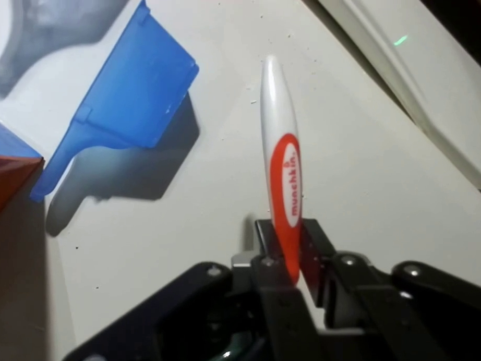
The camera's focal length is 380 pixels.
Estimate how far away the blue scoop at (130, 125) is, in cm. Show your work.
Actual size ≈ 4.6 cm
Endpoints: (84, 98), (157, 141)
Apparent size = sqrt((157 - 84)^2 + (141 - 98)^2) = 85 px
Distance = focal length * actual size / apparent size = 380 * 4.6 / 85 = 20.6 cm
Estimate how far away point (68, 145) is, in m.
0.223
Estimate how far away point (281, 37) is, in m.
0.272
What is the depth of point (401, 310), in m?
0.092
